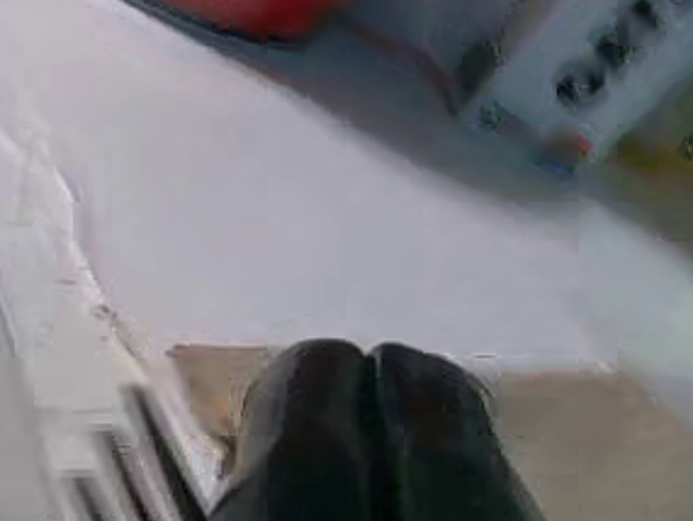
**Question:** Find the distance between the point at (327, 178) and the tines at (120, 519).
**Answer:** 4.8 inches.

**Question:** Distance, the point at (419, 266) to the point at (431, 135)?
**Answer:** 3.0 inches.

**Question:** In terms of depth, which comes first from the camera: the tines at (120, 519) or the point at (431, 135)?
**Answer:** The tines at (120, 519).

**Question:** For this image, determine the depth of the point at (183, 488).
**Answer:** 4.7 inches.

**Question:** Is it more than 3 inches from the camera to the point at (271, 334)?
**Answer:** Yes.

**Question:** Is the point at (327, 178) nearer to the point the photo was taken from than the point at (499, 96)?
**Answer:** Yes.

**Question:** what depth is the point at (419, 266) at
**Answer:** 8.3 inches.

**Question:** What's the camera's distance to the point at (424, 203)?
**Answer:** 9.4 inches.

